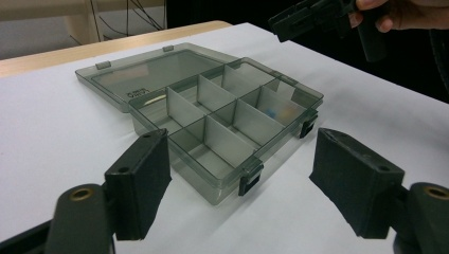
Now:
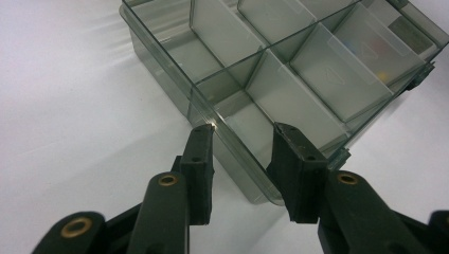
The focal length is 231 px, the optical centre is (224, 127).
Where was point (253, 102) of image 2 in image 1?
[210, 149]
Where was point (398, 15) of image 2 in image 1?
[294, 88]
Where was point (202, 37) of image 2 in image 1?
[175, 118]
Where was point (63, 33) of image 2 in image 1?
[93, 127]
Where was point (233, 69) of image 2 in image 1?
[189, 128]
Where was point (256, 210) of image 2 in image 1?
[216, 210]
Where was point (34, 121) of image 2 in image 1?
[77, 174]
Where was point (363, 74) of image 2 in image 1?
[268, 121]
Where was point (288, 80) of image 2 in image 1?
[222, 130]
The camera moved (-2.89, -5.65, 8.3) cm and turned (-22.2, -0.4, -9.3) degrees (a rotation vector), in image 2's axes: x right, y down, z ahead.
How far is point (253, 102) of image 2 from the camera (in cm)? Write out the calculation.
Match in image 1: (210, 149)
Lens distortion: small
With the camera's turn undone = (210, 149) rotated by (22.2, 0.4, 9.3) degrees = (215, 55)
Parallax in y = 55 - 102 = -47 px
Pixels from centre = 55 - 127 = -72 px
Depth = (focal length * move down - pixels from centre * move ahead) / parallax = (231 * (-5.65) - (-72) * 8.3) / (-47) = (-1305.15 - (-597.6)) / (-47) = -707.55 / (-47) = 15.1 cm
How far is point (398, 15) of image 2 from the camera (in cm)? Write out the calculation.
Match in image 1: (294, 88)
Lens distortion: small
With the camera's turn undone = (294, 88) rotated by (22.2, 0.4, 9.3) degrees = (320, -1)
Parallax in x = 320 - 398 = -78 px
Pixels from centre = 320 - 224 = 96 px
Depth = (focal length * move right - pixels from centre * move ahead) / parallax = (231 * (-2.89) - 96 * 8.3) / (-78) = (-667.59 - 796.8) / (-78) = -1464.39 / (-78) = 18.8 cm
